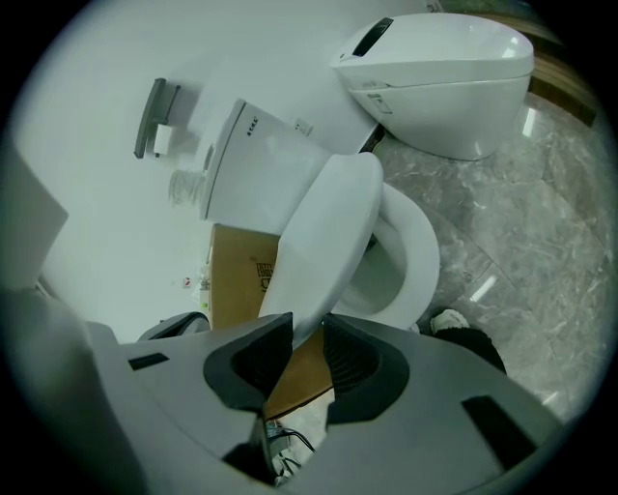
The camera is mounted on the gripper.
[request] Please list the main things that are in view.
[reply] Two white toilets, a brown cardboard box, a grey wall-mounted holder, a person's shoe, and a gripper with black fingers are in view.
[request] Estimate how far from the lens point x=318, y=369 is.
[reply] 39.8 cm
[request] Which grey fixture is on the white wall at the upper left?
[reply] A grey holder with a white roll is on the wall.
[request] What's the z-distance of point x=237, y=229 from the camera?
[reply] 74.1 cm
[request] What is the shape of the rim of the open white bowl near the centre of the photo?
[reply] Rounded oval
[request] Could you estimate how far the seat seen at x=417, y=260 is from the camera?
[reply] 21.2 cm
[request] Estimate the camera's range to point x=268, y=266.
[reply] 66.7 cm
